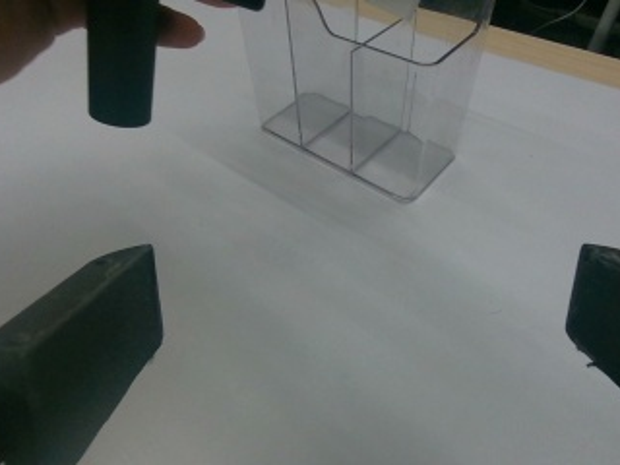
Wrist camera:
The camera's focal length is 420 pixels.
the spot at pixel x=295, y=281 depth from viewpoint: 21.5cm
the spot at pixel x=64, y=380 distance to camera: 6.1cm
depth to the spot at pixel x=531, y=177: 25.3cm
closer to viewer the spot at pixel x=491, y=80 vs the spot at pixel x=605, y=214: The spot at pixel x=605, y=214
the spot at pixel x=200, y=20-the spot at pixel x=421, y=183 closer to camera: The spot at pixel x=421, y=183
